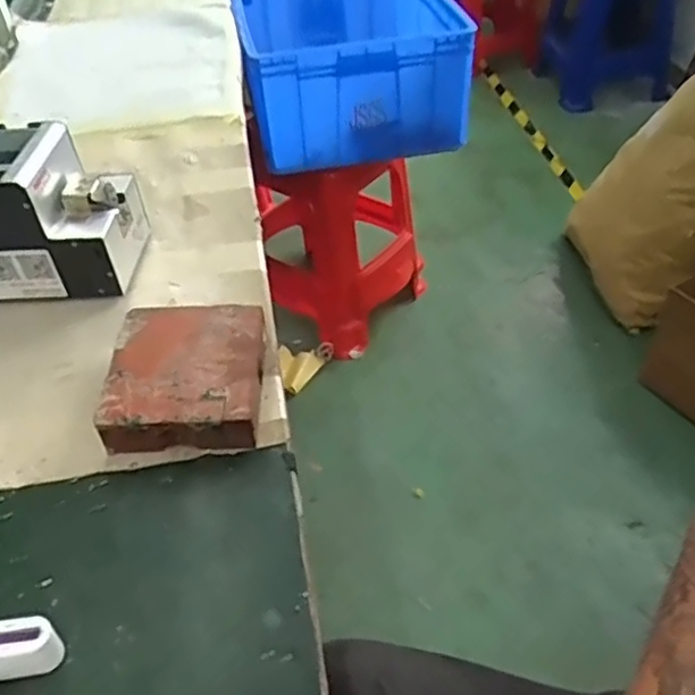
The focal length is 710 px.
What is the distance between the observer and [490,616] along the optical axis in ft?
4.085

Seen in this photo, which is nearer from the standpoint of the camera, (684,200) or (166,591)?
(166,591)

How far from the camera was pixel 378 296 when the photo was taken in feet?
5.466

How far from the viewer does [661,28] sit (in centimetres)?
220.3

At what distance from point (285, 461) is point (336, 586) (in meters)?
0.676

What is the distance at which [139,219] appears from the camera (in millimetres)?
788

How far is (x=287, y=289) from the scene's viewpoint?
5.318 ft

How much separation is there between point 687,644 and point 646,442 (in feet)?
4.187

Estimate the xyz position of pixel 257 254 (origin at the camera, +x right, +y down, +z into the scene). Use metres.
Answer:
(-0.100, -0.103, 0.789)

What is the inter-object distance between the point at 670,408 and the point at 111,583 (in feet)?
4.245

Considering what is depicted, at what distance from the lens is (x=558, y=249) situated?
6.305 ft

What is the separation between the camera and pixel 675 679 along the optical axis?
11.62 inches

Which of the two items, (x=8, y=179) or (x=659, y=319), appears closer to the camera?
(x=8, y=179)

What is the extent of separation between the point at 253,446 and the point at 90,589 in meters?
0.163

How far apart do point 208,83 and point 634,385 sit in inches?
42.05

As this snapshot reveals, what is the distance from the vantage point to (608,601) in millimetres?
1237

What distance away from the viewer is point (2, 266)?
722mm

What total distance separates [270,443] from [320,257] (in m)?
1.027

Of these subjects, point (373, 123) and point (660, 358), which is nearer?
point (373, 123)

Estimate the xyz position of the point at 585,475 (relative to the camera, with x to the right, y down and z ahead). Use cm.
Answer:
(50.8, 27.2, 151.5)

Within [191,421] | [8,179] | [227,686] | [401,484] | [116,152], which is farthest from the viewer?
[401,484]

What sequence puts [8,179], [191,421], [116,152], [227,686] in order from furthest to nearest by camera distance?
1. [116,152]
2. [8,179]
3. [191,421]
4. [227,686]

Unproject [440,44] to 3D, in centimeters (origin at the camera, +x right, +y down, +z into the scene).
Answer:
(15.9, -51.9, 120.8)
